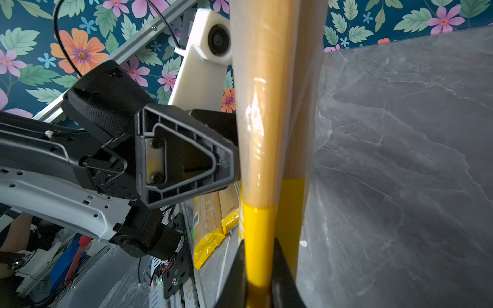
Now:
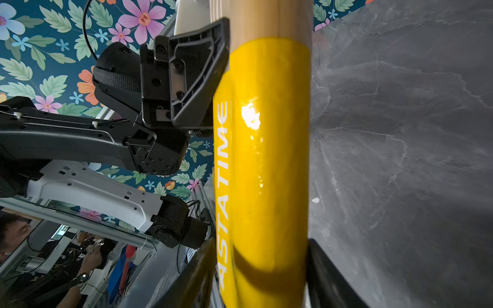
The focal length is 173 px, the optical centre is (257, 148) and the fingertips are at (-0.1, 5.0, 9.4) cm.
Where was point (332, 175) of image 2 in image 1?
[324, 220]
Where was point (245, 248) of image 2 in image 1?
out of view
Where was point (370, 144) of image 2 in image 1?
[367, 199]
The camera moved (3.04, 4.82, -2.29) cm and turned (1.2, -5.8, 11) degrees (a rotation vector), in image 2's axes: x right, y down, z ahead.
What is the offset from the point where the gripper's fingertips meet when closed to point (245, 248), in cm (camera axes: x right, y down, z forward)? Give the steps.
In image 1: out of view, so can't triangulate
Depth ≈ 7.6 cm
Right of the camera ≈ -0.6 cm
Down from the camera ≈ 4.1 cm
Offset = (right, down, depth) − fingertips = (-0.6, 4.1, 7.6) − (-0.1, 5.0, 9.4) = (-0.5, -0.9, -1.8) cm
Between the fingers? maybe
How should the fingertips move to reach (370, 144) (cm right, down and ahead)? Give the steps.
In image 1: (367, 199)
Lens distortion: small, but non-square pixels can throw off triangulation
Depth ≈ 26.4 cm
Right of the camera = (x − centre x) × depth ÷ focal length = (370 − 257) × 26.4 ÷ 173 = 17.2 cm
Down from the camera = (y − centre y) × depth ÷ focal length = (144 − 148) × 26.4 ÷ 173 = -0.6 cm
Offset = (right, down, depth) − fingertips = (17.2, -0.6, 26.4) − (-0.1, 5.0, 9.4) = (17.3, -5.6, 17.0) cm
Between the fingers? no
